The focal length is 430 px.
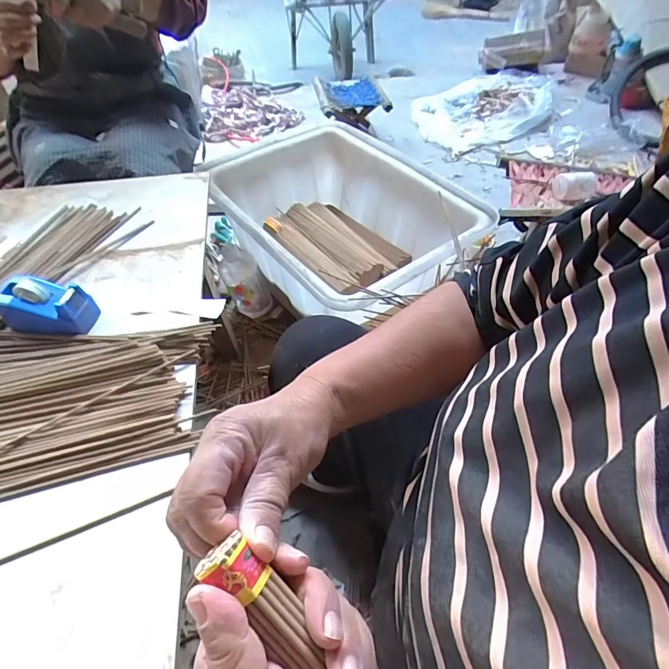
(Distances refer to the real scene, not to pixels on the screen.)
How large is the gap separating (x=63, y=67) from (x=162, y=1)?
232mm

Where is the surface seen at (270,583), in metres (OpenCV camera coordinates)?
(-0.028, 0.111, 0.189)

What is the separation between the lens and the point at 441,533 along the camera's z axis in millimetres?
219

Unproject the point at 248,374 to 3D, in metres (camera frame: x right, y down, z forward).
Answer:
(-0.190, 0.089, 0.945)

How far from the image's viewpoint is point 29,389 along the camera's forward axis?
18.55 inches

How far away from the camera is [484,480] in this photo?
8.65 inches

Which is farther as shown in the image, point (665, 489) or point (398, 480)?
point (398, 480)

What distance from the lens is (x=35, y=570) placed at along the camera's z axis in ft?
1.184

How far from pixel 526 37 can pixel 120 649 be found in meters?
2.597

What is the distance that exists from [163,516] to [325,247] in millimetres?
715

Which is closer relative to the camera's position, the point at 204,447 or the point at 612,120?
the point at 204,447

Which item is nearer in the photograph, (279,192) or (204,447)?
(204,447)

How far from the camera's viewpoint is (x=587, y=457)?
0.180m

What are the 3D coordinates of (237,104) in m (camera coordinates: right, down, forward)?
(-0.418, -0.989, 1.829)

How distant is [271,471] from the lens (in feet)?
0.735

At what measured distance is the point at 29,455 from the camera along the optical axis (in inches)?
16.72

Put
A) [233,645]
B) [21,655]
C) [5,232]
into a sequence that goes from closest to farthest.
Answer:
[233,645]
[21,655]
[5,232]

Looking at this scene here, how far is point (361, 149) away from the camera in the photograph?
1.063m

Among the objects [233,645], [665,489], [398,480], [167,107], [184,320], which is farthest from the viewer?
[167,107]

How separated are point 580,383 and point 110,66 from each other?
1.064m

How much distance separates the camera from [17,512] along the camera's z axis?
390 mm

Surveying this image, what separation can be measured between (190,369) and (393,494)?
0.266m
